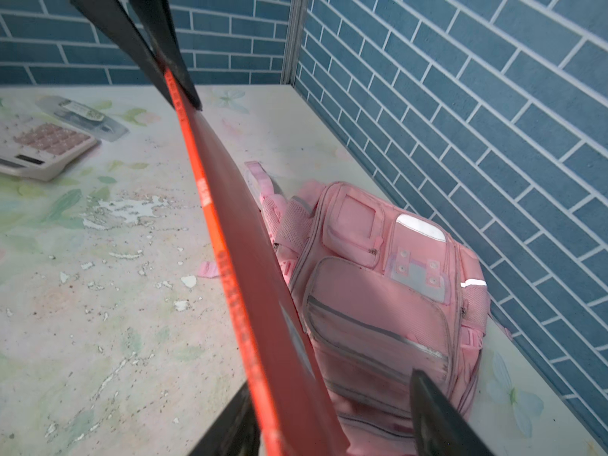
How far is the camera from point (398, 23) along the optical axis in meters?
0.523

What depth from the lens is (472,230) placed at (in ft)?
1.629

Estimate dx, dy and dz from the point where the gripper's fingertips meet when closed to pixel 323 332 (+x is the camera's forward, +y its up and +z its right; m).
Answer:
(0.219, -0.067, 0.016)

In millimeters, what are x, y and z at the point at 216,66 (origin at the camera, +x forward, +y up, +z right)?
(751, 411, -234)

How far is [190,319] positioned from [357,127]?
1.894ft

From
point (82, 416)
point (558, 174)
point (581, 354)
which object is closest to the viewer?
point (82, 416)

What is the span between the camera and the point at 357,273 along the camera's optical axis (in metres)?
0.399

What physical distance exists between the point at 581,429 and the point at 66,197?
91.4cm

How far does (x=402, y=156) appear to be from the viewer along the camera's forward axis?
59.4 centimetres

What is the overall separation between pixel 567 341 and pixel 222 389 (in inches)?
22.64

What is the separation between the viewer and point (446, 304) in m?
0.411

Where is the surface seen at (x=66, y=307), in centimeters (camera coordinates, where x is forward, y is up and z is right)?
(34.6, -9.1, -28.7)

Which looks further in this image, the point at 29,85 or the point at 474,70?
the point at 29,85

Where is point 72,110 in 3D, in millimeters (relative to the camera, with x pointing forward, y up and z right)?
(520, 196, -408)

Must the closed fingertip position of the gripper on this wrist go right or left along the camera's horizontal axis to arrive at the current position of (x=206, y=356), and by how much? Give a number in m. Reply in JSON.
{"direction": "left", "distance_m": 0.133}

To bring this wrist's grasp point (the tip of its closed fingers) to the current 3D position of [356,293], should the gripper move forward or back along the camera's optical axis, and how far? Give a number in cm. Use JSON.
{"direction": "forward", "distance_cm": 28.3}

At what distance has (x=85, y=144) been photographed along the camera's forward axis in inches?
18.98

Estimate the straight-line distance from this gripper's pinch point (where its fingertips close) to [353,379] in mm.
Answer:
240

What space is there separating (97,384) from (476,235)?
0.630m

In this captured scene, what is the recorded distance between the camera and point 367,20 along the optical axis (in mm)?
583

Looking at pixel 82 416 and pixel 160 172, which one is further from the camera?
pixel 160 172

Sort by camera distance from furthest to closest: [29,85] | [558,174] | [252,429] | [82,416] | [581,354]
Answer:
[29,85], [581,354], [558,174], [82,416], [252,429]

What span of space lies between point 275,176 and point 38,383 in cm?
43.3

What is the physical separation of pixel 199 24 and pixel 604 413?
1.117 m

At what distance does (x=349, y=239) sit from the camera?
1.448 feet

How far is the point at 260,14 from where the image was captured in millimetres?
715

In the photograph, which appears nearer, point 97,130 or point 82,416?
point 82,416
